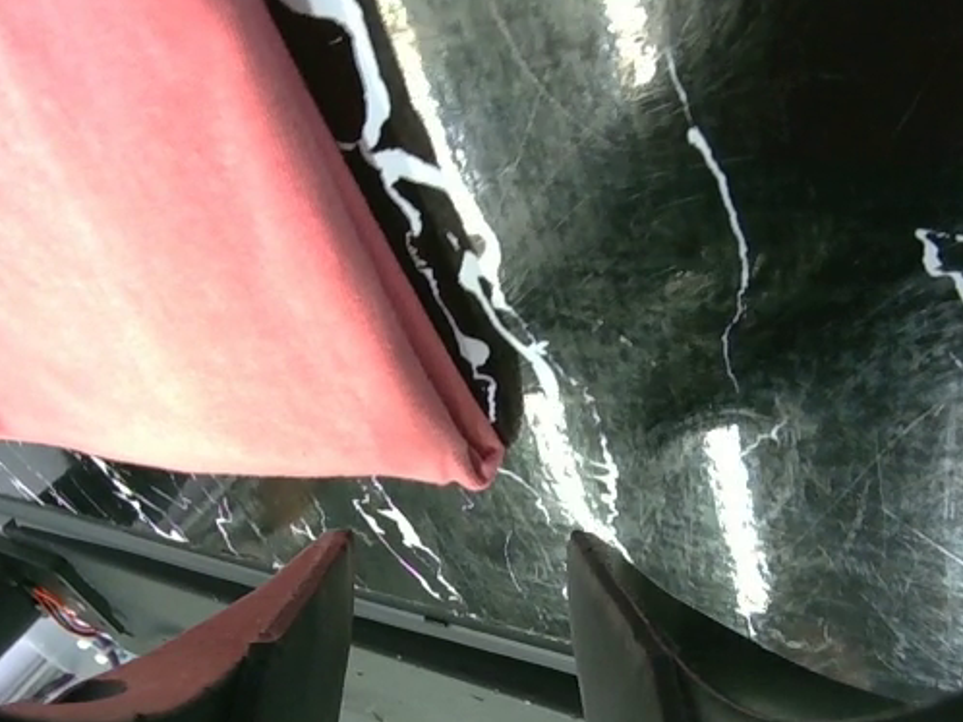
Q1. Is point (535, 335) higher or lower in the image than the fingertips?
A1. In the image, point (535, 335) appears higher than the fingertips.

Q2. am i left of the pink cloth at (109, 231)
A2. No.

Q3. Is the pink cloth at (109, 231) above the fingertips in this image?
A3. Yes.

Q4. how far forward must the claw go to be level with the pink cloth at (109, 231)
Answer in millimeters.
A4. Around 48 millimetres to go.

